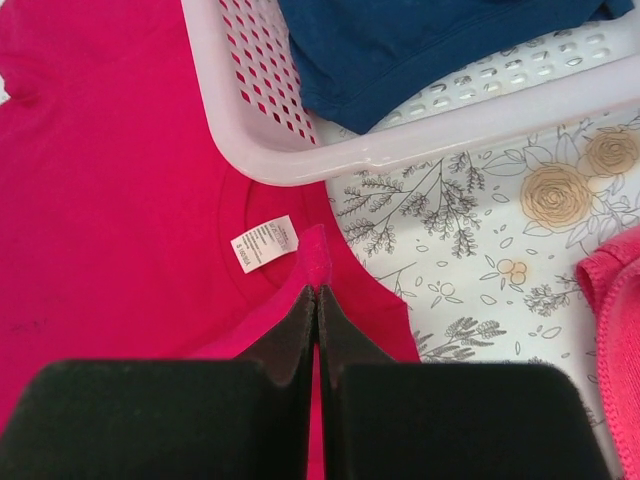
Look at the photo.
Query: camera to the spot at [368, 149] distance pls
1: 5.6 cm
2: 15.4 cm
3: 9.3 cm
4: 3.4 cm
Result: 2
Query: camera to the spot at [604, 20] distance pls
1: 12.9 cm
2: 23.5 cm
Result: 2
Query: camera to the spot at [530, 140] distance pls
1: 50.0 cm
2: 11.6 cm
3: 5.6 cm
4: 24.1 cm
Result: 4
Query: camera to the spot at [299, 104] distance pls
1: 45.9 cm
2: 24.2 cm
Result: 2
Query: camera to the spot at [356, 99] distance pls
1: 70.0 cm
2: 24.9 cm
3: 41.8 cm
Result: 2
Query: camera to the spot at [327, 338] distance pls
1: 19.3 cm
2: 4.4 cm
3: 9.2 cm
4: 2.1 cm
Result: 3
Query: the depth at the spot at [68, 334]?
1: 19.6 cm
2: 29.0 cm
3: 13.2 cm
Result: 2
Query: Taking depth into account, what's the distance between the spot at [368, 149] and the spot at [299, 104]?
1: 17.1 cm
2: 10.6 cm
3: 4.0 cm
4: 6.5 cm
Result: 2
